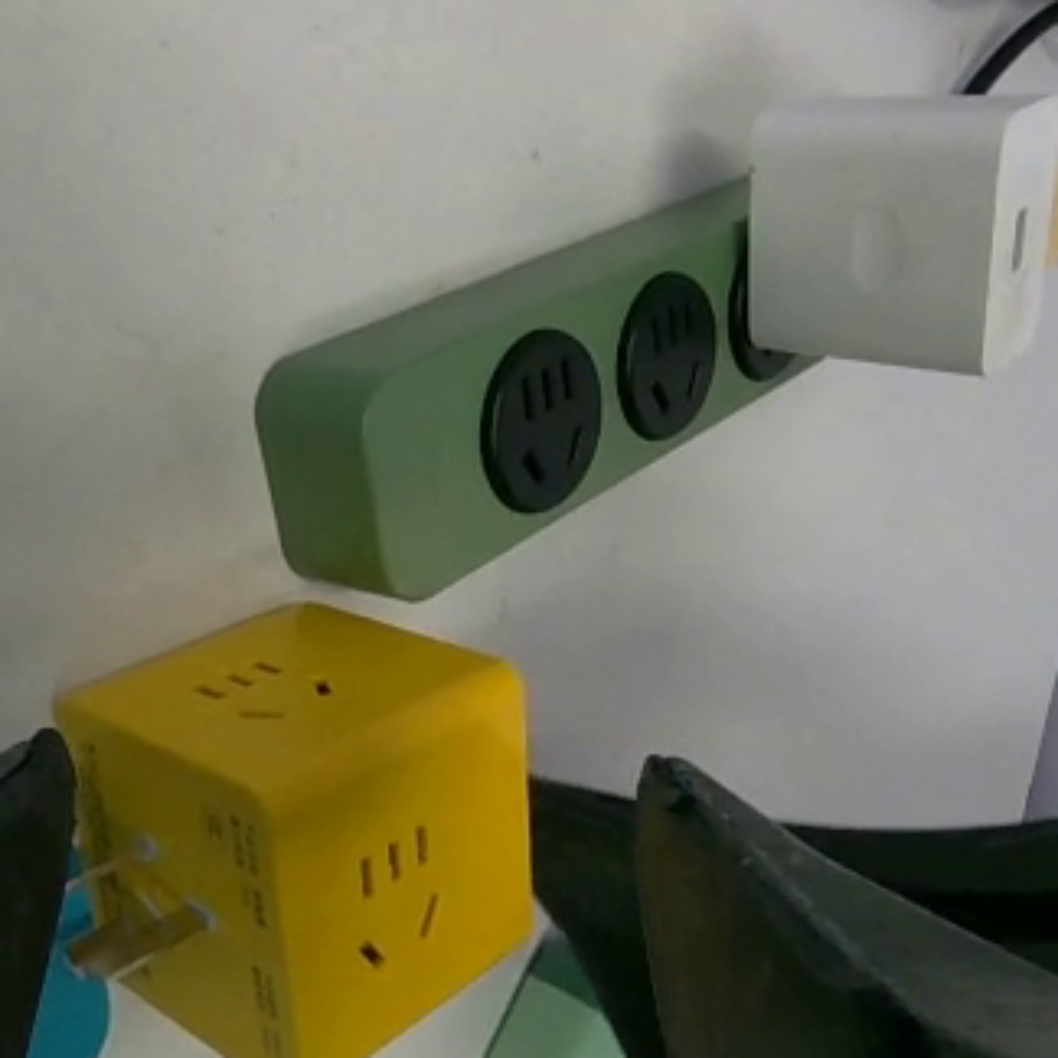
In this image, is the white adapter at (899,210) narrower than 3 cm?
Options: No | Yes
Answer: No
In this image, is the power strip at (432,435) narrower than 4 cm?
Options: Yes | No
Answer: No
